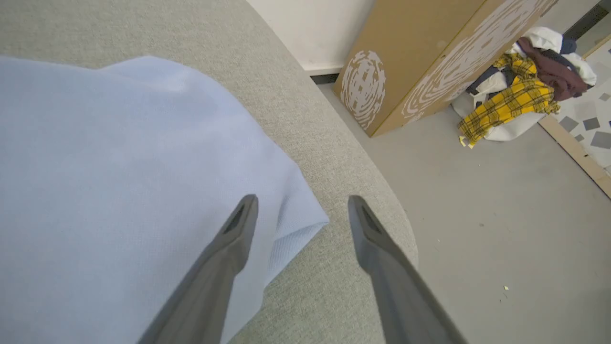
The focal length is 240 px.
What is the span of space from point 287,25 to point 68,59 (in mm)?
585

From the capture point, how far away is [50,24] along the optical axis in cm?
20.2

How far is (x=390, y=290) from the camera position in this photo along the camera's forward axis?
0.067 m

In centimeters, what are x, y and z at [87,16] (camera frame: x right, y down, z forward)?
(-21.9, -15.6, 22.5)

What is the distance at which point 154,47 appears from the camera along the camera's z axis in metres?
0.223

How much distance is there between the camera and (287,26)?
2.149ft

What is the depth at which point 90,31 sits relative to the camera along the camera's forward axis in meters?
0.211

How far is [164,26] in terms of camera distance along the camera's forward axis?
250 mm

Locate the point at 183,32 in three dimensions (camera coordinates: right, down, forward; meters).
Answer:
(-0.130, -0.149, 0.250)

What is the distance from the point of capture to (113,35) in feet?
0.712

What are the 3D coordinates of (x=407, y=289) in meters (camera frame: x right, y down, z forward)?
(0.029, 0.033, 0.065)

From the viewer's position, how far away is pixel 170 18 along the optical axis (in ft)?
0.860

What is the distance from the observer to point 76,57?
18.8cm
